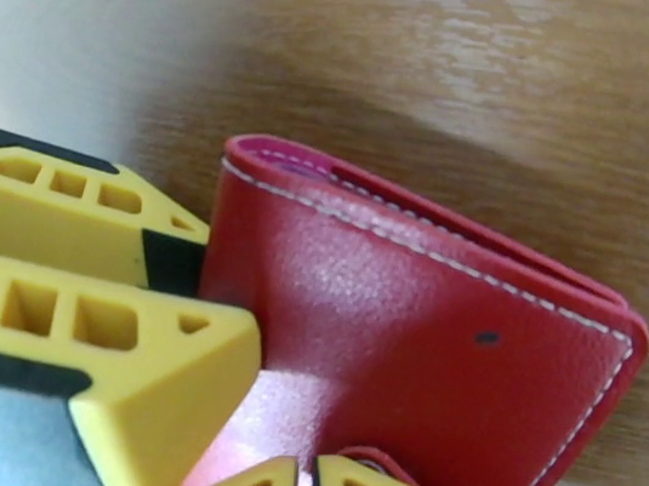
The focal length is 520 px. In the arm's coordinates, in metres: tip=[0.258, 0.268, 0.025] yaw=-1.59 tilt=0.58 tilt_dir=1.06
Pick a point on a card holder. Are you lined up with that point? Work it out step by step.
Card holder: pixel (417, 314)
Where the gripper would land: (372, 417)
Gap right in the picture ≈ 0.014 m
Gap up in the picture ≈ 0.035 m
Picture right, in the arm's axes = (cos(yaw), sin(yaw)) = (cos(-1.59), sin(-1.59)) = (-0.019, -1.000)
Picture up, in the arm's axes = (-sin(yaw), cos(yaw)) = (1.000, -0.019)
Move = gap right * picture right + gap up * picture up = 0.014 * (-0.019, -1.000) + 0.035 * (1.000, -0.019) = (0.035, -0.015) m
Target = tip + move = (0.258, 0.268) + (0.035, -0.015) = (0.293, 0.253) m
Length of the move = sqrt(0.035^2 + (-0.015)^2) = 0.038 m
Lined up (within 0.02 m)? 0.038 >= 0.02, so no
